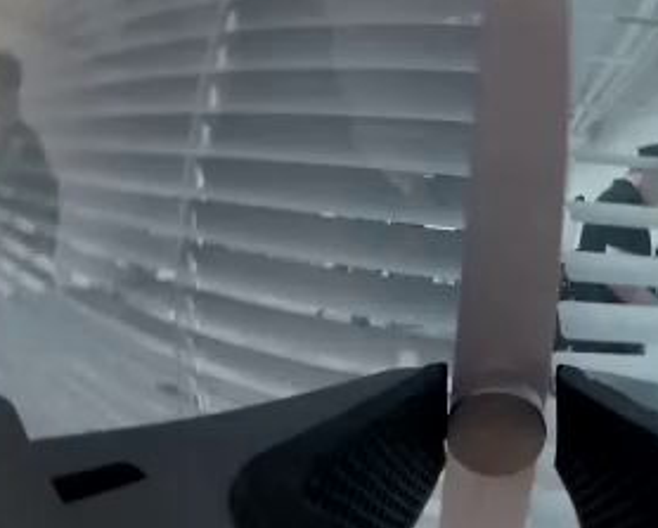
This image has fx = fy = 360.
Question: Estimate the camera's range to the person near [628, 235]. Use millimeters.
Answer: 102 millimeters.

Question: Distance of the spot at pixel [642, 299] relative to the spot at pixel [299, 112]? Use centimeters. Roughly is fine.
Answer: 17 centimeters.

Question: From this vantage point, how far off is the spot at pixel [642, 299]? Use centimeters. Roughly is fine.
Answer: 10 centimeters.

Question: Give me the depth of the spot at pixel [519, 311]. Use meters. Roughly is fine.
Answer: 0.10 meters.

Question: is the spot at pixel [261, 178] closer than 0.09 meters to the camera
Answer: No.

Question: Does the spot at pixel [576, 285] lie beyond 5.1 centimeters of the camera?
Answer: Yes.

